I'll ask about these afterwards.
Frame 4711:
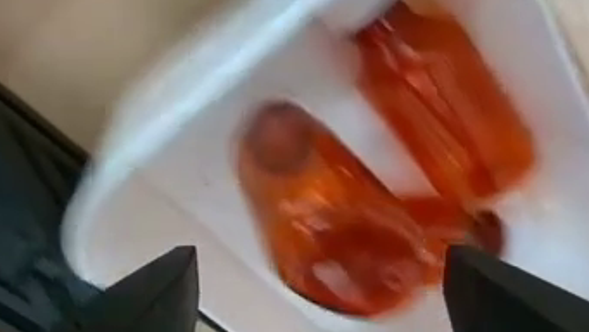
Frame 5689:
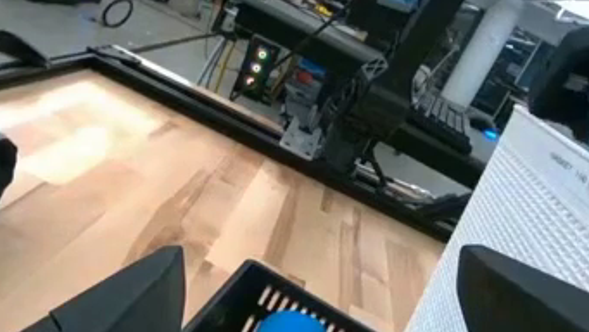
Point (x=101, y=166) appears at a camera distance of 51.8 centimeters.
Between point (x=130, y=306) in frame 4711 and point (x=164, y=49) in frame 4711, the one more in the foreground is point (x=130, y=306) in frame 4711.
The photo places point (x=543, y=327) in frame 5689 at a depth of 8.0 centimeters.
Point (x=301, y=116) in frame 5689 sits 90.2 centimeters from the camera.
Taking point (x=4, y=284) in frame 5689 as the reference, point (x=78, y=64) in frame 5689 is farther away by 39.7 centimeters.
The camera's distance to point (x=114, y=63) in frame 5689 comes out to 77.9 centimeters.
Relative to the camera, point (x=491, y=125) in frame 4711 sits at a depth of 22.0 centimeters.
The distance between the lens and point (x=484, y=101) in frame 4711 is 21.5 centimeters.
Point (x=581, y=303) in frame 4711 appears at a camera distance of 8.0 centimeters.
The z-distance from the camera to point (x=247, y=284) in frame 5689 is 36.4 centimeters.
